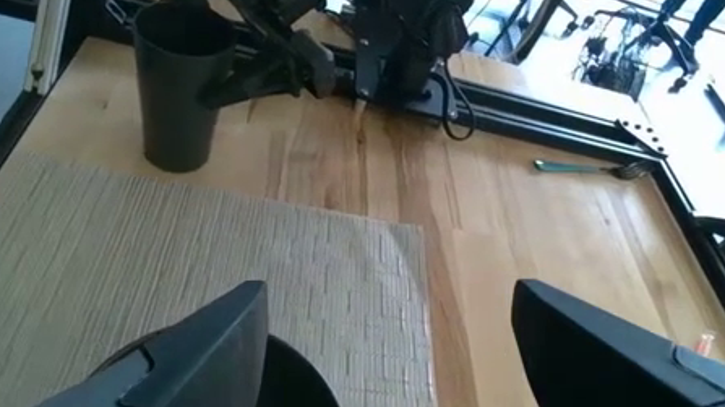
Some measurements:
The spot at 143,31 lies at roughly 16.3 in from the camera.
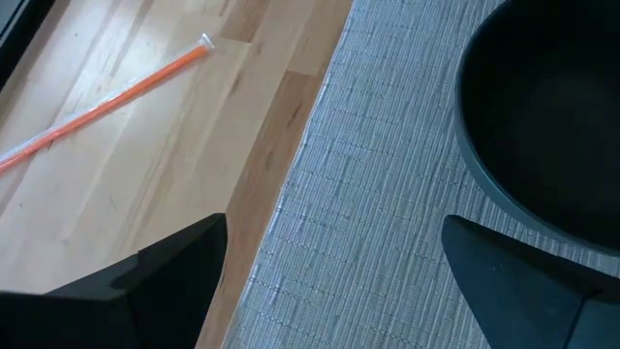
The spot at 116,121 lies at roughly 12.0 in from the camera.
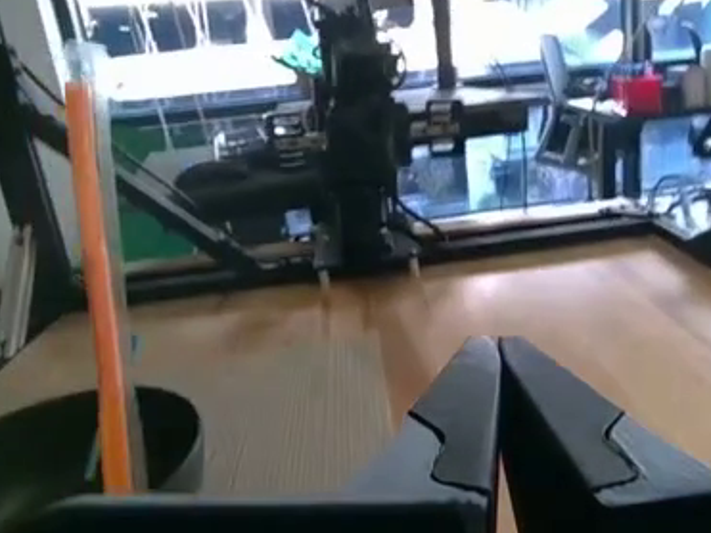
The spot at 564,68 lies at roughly 133.2 in from the camera.
